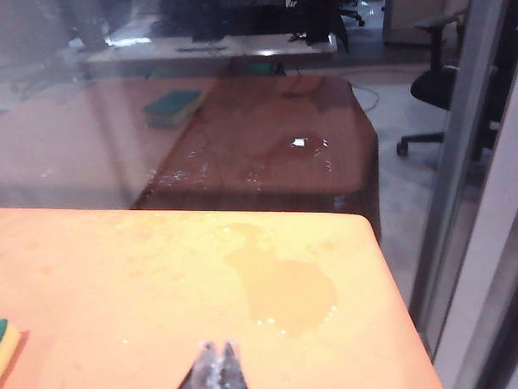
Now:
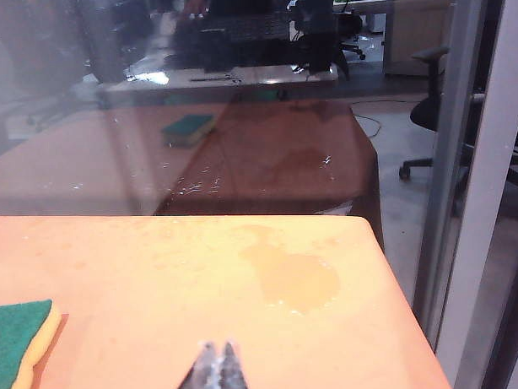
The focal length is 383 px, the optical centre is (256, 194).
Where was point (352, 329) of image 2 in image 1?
[349, 357]
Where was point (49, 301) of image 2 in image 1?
[4, 321]
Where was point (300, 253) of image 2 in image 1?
[293, 259]
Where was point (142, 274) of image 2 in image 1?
[114, 283]
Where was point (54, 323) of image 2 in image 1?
[11, 344]
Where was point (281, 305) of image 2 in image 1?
[270, 325]
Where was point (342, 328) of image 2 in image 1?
[338, 356]
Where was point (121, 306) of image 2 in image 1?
[88, 323]
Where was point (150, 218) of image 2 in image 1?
[127, 212]
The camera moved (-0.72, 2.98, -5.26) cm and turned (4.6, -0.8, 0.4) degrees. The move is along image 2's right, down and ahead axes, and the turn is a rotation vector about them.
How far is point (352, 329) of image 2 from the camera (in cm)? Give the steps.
In image 1: (349, 357)
Lens distortion: small
With the camera's turn undone = (349, 357) rotated by (-4.6, 0.8, -0.4) degrees = (360, 395)
Shift in y = 395 − 329 = 66 px
Pixels from centre = 395 − 194 = 201 px
Depth = (focal length × move down − pixels from centre × move ahead) / shift = (383 × 2.98 − 201 × (-5.26)) / 66 = (1141.34 − (-1057.26)) / 66 = 2198.6 / 66 = 33.3 cm
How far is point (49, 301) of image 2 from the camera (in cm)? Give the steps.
In image 1: (4, 321)
Lens distortion: small
With the camera's turn undone = (4, 321) rotated by (-4.6, 0.8, -0.4) degrees = (5, 357)
Shift in y = 357 − 301 = 56 px
Pixels from centre = 357 − 194 = 163 px
Depth = (focal length × move down − pixels from centre × move ahead) / shift = (383 × 2.98 − 163 × (-5.26)) / 56 = (1141.34 − (-857.38)) / 56 = 1998.72 / 56 = 35.7 cm
